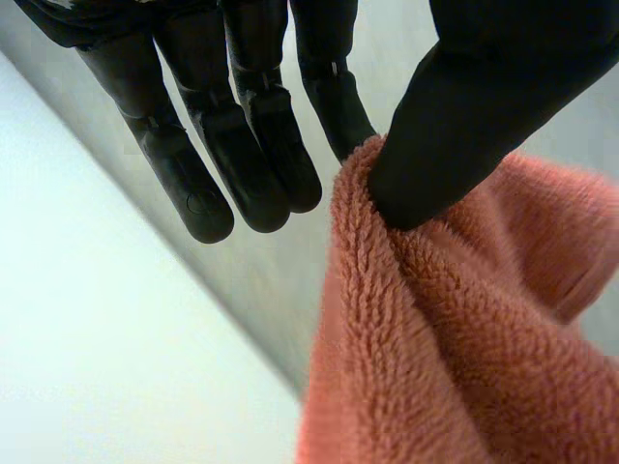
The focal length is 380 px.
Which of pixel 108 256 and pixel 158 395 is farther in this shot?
pixel 108 256

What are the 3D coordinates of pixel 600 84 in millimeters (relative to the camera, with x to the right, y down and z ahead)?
(357, -186, 464)

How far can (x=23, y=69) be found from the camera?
82.1cm

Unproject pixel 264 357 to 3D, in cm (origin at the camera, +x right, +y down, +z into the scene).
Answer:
(-6.7, 17.7, 55.1)

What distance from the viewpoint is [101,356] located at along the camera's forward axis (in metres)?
0.51

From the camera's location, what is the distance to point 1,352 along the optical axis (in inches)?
18.69

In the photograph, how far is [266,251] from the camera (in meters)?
0.58

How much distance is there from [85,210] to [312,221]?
37.9cm

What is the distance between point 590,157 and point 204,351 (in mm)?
560

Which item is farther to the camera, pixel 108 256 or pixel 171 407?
pixel 108 256

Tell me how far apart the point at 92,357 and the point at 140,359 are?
6.1cm

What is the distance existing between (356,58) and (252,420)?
53.5cm

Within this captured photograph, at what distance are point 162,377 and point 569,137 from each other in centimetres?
60.7

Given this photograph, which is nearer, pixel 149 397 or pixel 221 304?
pixel 149 397

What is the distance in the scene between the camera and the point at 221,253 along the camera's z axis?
60.1 cm

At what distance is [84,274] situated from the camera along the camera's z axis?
55.8cm

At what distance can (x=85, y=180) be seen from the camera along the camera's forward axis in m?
0.65

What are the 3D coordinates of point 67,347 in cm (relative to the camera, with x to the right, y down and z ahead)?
(-32.3, 14.9, 50.0)

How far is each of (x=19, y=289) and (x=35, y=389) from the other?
0.465 feet

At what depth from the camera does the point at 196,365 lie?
1.723 feet

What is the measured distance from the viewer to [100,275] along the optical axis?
0.56 meters
